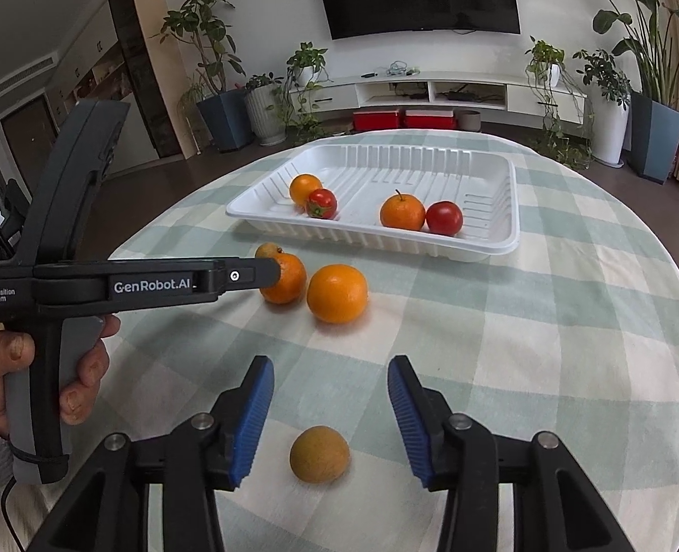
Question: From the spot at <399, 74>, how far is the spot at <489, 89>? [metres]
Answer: The distance is about 0.620 m.

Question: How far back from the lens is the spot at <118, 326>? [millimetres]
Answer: Its depth is about 142 mm.

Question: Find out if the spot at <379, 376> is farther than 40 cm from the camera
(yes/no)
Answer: No

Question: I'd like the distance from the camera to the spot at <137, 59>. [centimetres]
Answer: The depth is 206.5 cm.

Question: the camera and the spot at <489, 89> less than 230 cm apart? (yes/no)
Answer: Yes

